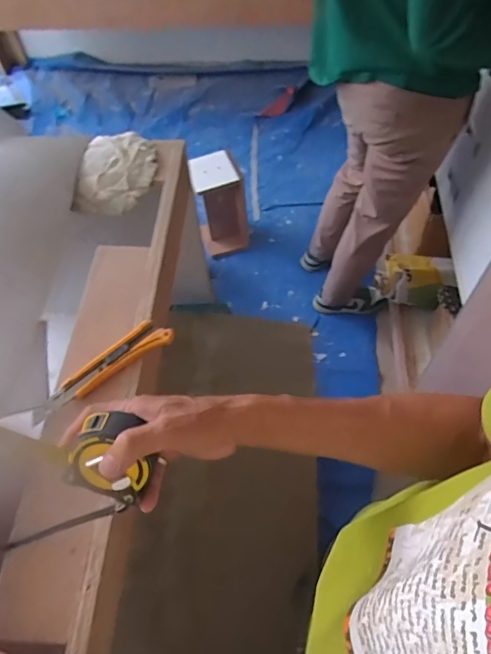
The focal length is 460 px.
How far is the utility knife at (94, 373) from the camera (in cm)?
52.4
